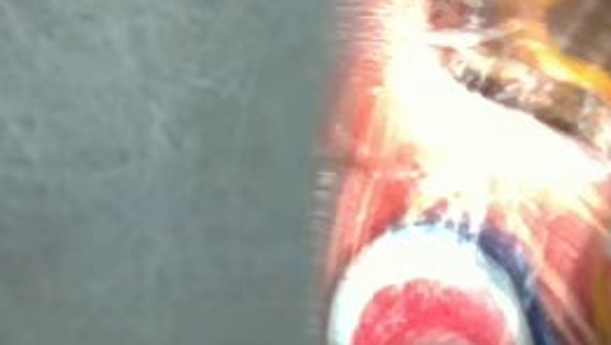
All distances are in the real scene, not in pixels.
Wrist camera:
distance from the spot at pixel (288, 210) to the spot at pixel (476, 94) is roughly 3.4 cm
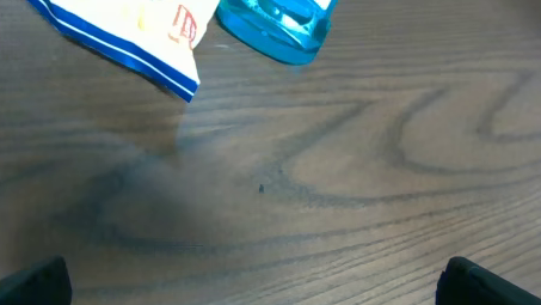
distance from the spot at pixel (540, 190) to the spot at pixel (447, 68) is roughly 12.2 cm
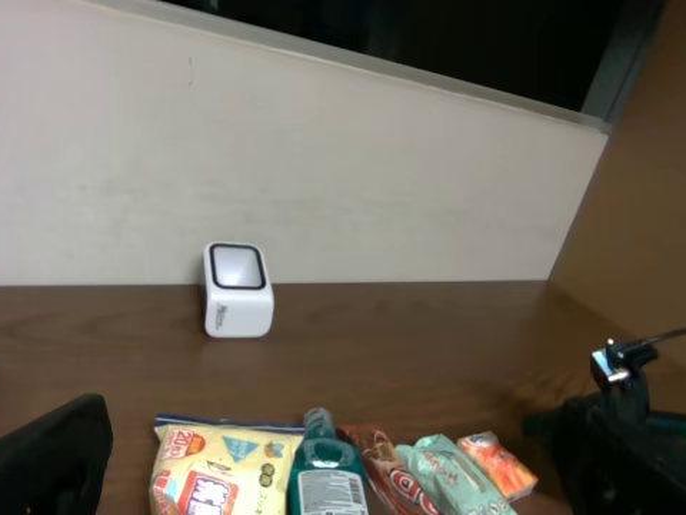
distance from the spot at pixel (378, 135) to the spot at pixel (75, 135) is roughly 42.4 cm
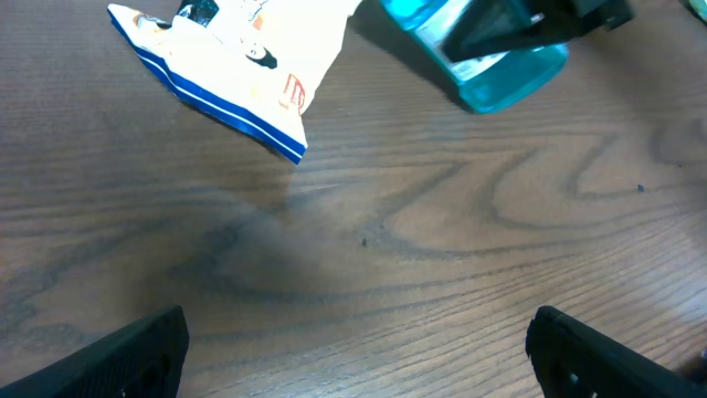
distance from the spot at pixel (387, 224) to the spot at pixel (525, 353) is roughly 12.8 cm
